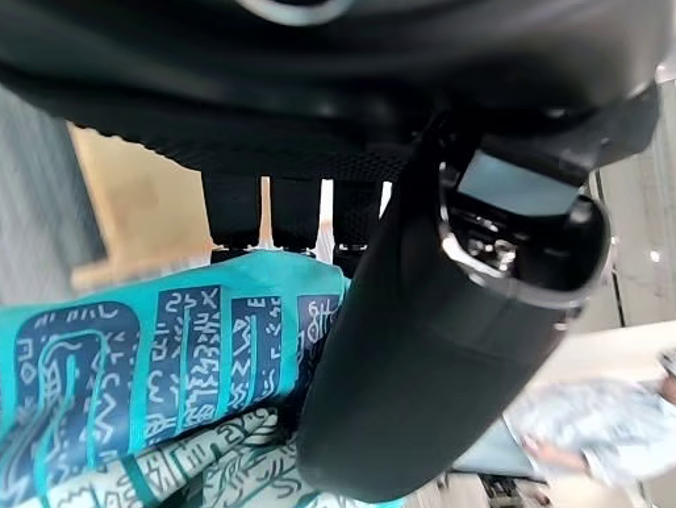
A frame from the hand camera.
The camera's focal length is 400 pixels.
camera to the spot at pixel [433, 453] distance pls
I'd estimate 78 mm.
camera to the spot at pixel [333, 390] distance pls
I'd estimate 77 mm.
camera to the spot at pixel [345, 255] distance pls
I'd estimate 143 mm.
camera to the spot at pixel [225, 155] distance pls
I'd estimate 82 mm.
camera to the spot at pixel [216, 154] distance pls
I'd estimate 81 mm.
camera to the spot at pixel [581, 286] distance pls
I'd estimate 59 mm.
